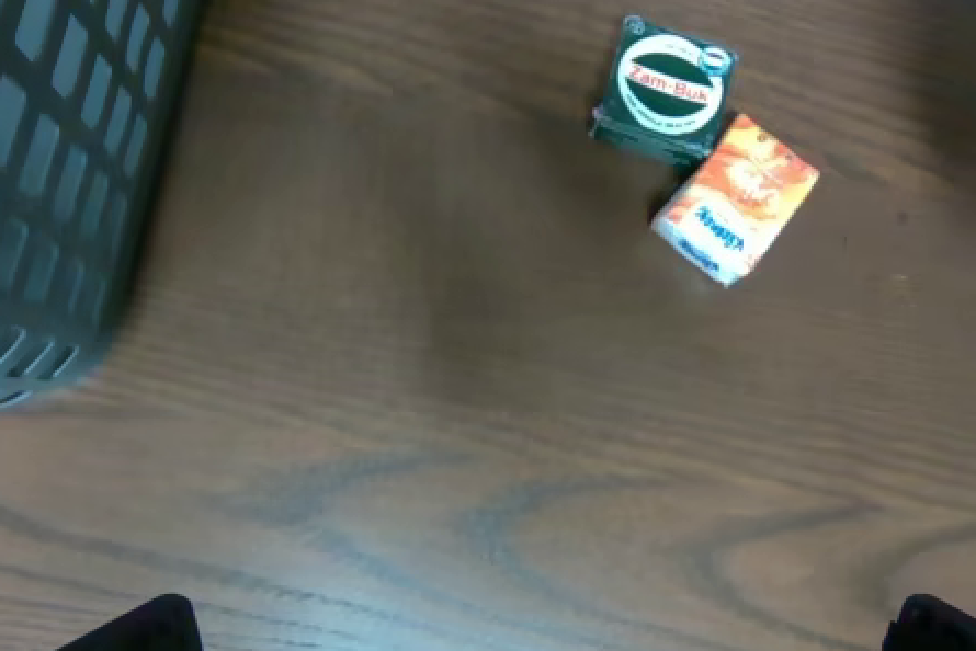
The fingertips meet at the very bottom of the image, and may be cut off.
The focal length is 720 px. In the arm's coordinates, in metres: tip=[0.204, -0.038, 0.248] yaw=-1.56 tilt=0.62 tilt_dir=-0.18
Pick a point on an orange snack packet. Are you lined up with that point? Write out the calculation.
Orange snack packet: pixel (720, 222)
Where the gripper would land if it went straight down: (464, 535)
Gap right in the image ~ 0.121 m
Gap up in the image ~ 0.155 m
Image right, in the arm's axes = (cos(yaw), sin(yaw)) = (cos(-1.56), sin(-1.56)) = (0.011, -1.000)
Image up, in the arm's axes = (-sin(yaw), cos(yaw)) = (1.000, 0.011)
Move = gap right * image right + gap up * image up = 0.121 * (0.011, -1.000) + 0.155 * (1.000, 0.011) = (0.156, -0.119) m
Goal = tip + move = (0.204, -0.038) + (0.156, -0.119) = (0.360, -0.157) m
Length of the move = sqrt(0.156**2 + (-0.119)**2) = 0.196 m
Lined up (within 0.02 m)? 0.196 >= 0.02, so no
